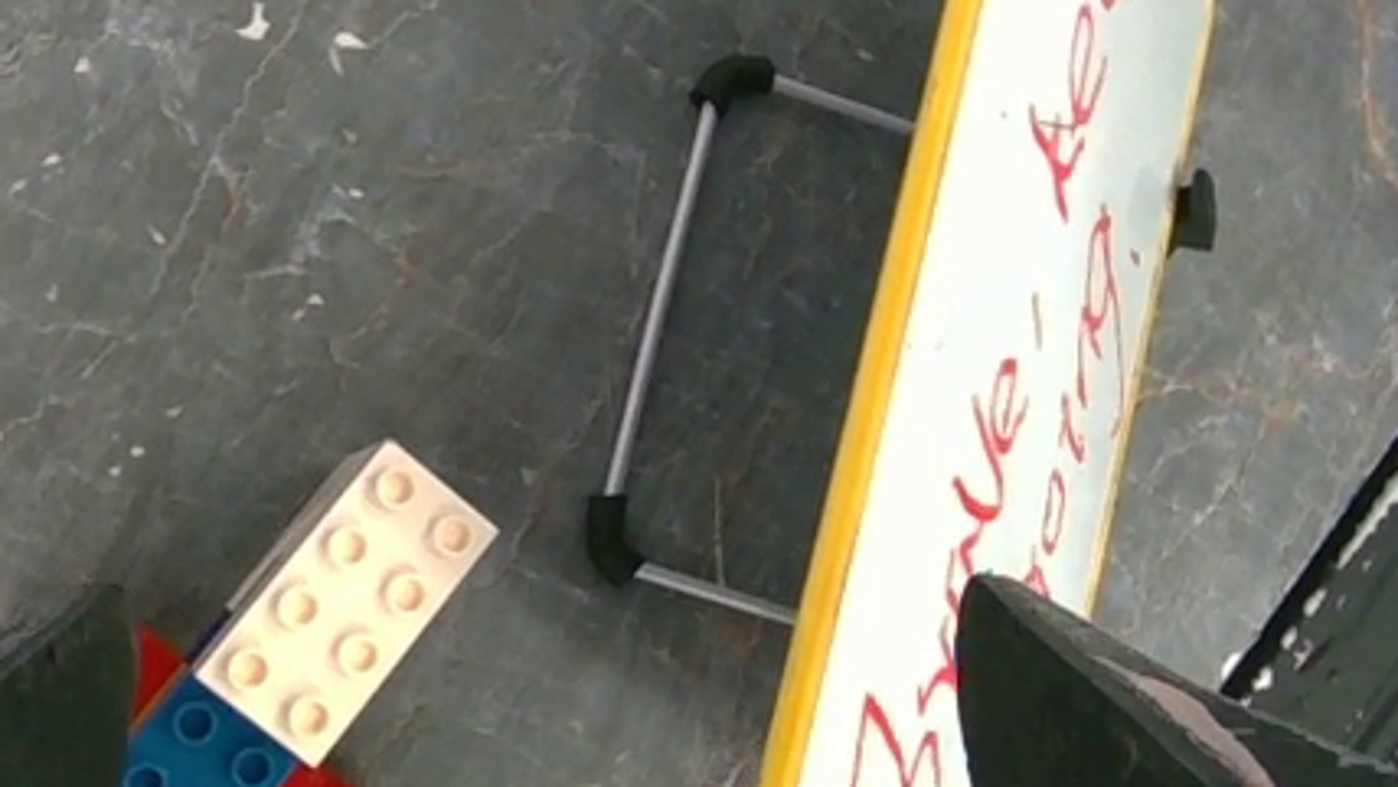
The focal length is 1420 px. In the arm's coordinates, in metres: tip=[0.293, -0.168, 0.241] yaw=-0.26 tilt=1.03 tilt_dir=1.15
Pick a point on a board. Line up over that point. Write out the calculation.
Board: pixel (1030, 220)
Going straight down, the gripper lands at: (355, 616)
Gap right in the image ~ 0.138 m
Gap up in the image ~ 0.082 m
Image right, in the arm's axes = (cos(yaw), sin(yaw)) = (cos(-0.26), sin(-0.26)) = (0.966, -0.257)
Image up, in the arm's axes = (-sin(yaw), cos(yaw)) = (0.257, 0.966)
Move = gap right * image right + gap up * image up = 0.138 * (0.966, -0.257) + 0.082 * (0.257, 0.966) = (0.154, 0.044) m
New position = tip + move = (0.293, -0.168) + (0.154, 0.044) = (0.447, -0.124) m
Length of the move = sqrt(0.154**2 + 0.044**2) = 0.160 m
Lined up before moving (within 0.02 m)? 0.160 >= 0.02, so no
